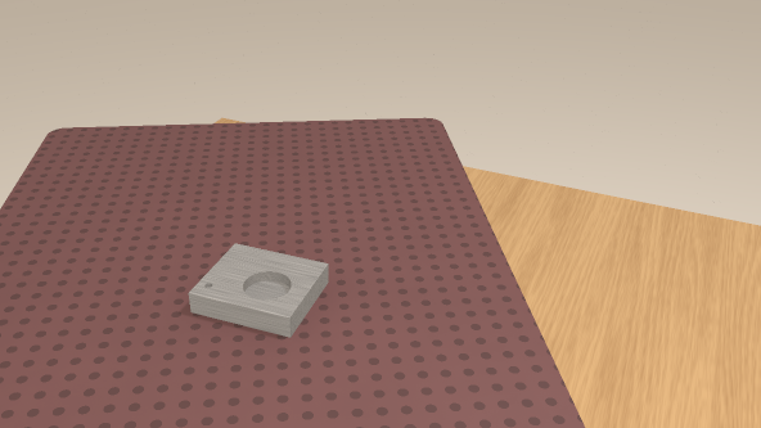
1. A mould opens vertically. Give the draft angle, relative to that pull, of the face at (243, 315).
0 deg
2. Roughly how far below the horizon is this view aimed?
30 deg
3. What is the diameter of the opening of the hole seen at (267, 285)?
3 cm
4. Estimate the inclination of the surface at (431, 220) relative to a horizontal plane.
0 deg
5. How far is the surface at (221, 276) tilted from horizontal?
0 deg
